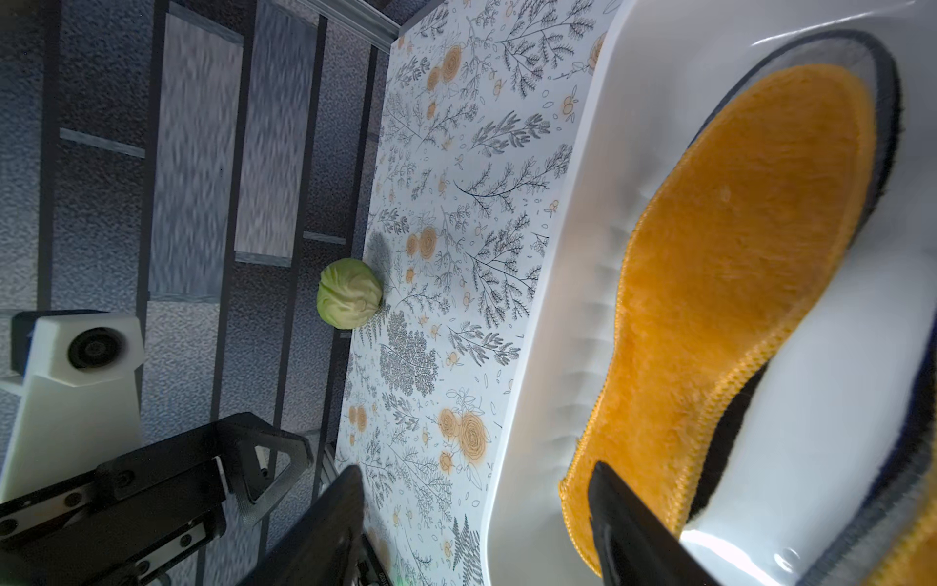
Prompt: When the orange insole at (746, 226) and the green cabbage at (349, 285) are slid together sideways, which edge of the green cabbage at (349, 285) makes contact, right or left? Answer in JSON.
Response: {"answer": "right"}

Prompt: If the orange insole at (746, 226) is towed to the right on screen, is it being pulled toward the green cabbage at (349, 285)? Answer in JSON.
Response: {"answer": "no"}

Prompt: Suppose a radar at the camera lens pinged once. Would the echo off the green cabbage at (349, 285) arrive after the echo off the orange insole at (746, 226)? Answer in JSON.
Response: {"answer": "yes"}

